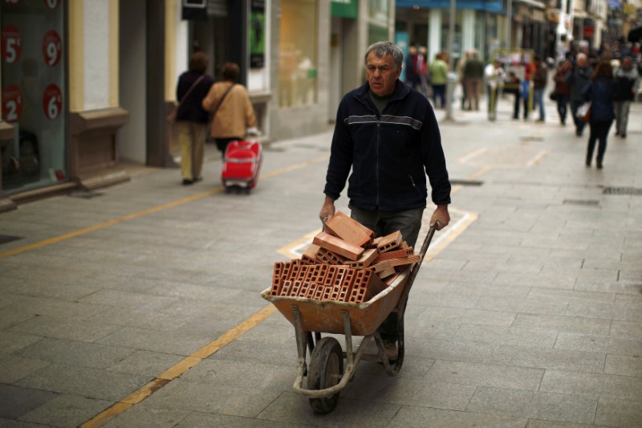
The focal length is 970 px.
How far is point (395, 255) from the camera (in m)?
5.461
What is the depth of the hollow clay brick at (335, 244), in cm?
534.4
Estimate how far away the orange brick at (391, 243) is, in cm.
550.0
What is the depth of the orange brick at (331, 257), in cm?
535.9
